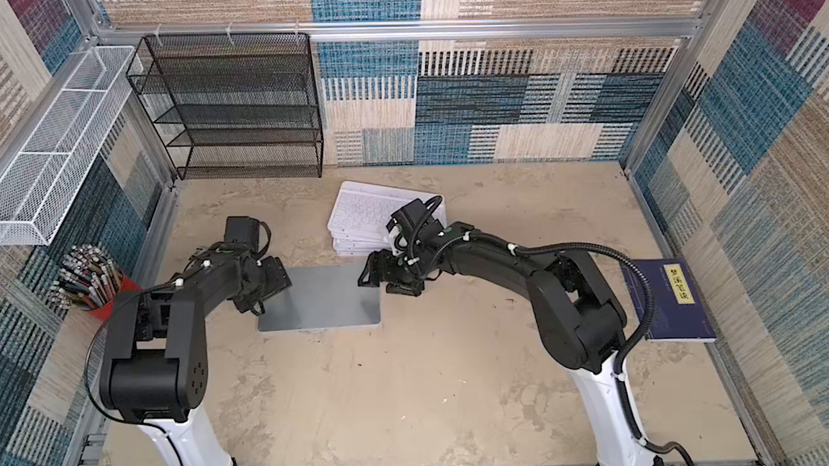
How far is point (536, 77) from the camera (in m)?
1.091
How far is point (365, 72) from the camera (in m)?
1.064
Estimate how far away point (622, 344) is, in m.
0.603
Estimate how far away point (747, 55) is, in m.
0.864
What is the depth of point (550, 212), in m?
1.144
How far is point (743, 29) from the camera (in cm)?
87.9
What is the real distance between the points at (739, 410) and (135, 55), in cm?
130.9
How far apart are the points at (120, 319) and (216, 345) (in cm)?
46.1
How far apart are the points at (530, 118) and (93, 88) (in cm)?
93.8
